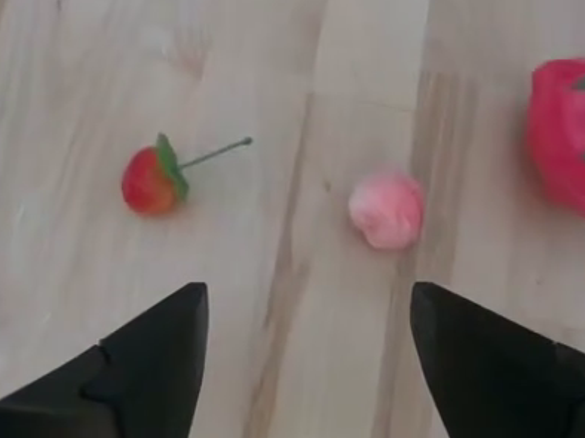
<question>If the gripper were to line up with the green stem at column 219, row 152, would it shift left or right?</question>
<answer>left</answer>
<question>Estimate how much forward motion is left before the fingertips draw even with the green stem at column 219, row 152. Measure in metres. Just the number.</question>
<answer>0.10</answer>
